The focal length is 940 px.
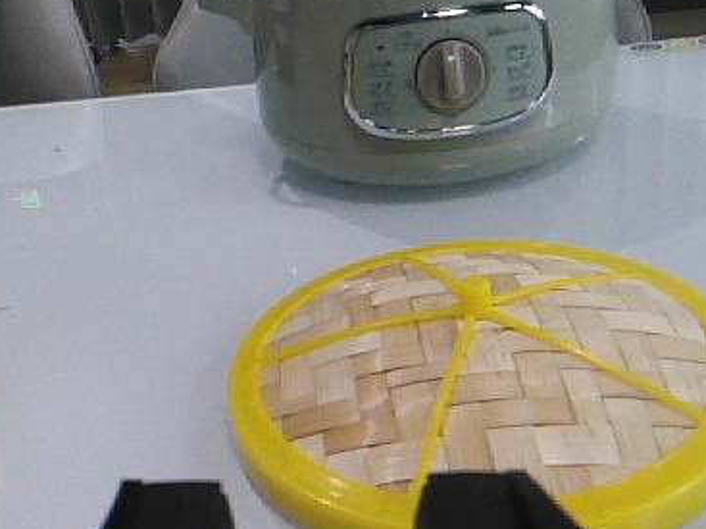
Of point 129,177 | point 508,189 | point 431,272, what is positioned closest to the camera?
point 431,272

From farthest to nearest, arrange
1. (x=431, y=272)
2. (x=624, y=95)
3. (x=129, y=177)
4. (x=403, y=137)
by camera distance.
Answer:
(x=624, y=95) > (x=129, y=177) > (x=403, y=137) > (x=431, y=272)

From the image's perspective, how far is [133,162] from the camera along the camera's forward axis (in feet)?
2.38

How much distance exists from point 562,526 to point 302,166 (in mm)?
549

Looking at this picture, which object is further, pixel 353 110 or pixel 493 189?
pixel 493 189

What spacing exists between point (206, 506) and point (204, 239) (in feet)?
1.63

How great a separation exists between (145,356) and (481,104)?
0.793 feet

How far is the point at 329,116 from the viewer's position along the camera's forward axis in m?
0.59

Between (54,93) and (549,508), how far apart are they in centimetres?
90.0

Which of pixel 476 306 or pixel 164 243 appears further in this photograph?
pixel 164 243

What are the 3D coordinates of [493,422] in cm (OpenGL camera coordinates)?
(5.2, -5.9, -35.3)

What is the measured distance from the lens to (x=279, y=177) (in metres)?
0.67

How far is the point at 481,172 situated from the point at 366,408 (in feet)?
0.85

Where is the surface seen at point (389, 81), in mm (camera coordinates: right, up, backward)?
(21, 106, -555)

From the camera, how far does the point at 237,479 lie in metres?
0.38

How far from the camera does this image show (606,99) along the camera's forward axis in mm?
623

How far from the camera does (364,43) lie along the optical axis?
550 millimetres

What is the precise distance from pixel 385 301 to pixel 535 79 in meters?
0.20

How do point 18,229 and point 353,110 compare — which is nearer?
point 353,110

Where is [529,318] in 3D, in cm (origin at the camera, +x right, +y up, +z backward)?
(7.4, -2.3, -40.3)

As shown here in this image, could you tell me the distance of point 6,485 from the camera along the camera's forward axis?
395 millimetres

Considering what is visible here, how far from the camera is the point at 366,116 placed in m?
0.57

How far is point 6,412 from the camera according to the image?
0.44 metres
